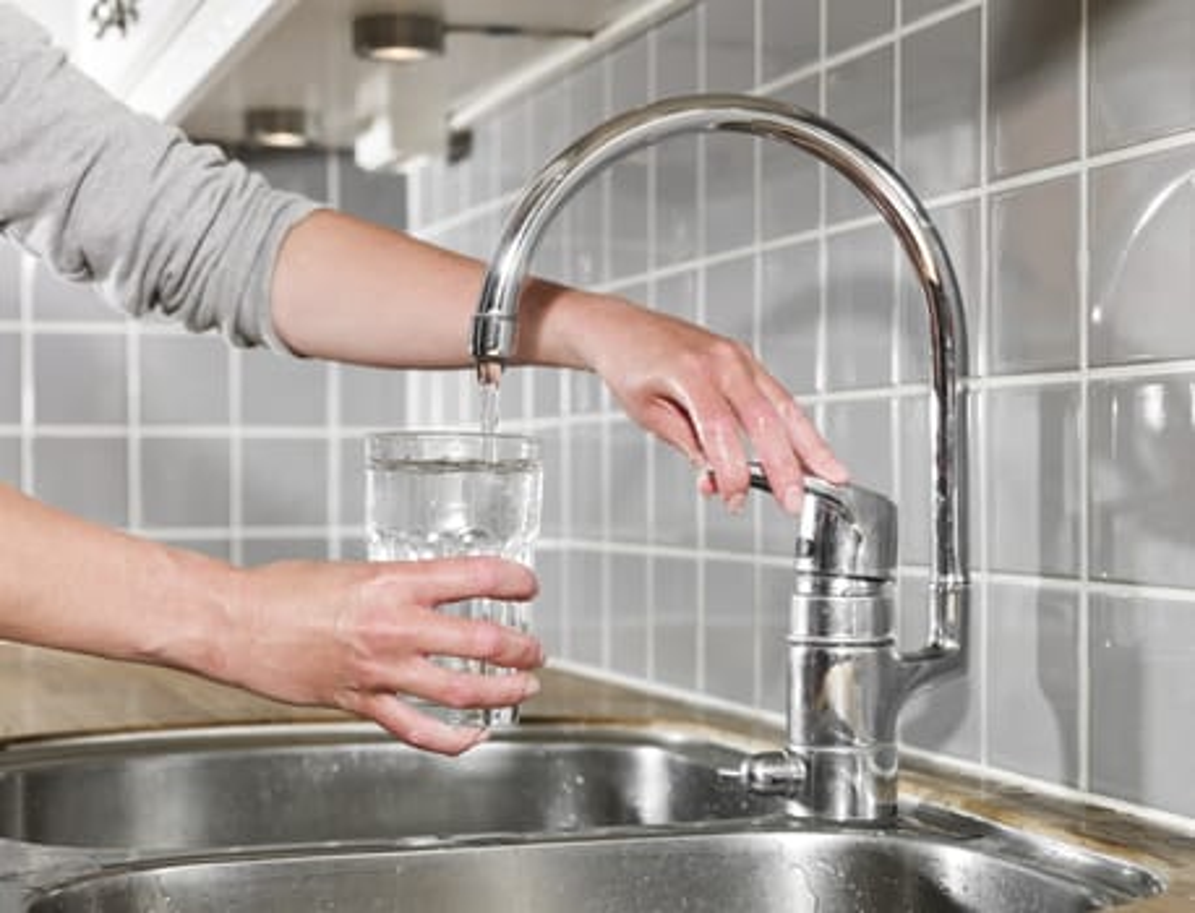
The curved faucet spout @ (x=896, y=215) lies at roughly 134.3 cm from the camera.
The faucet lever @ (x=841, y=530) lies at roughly 134.7 cm from the camera.
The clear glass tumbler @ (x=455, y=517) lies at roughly 124.0 cm from the camera.
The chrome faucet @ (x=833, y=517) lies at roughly 134.8 cm from the camera.
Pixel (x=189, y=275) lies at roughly 155.6 cm from the camera.
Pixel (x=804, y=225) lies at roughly 162.1 cm from the camera.
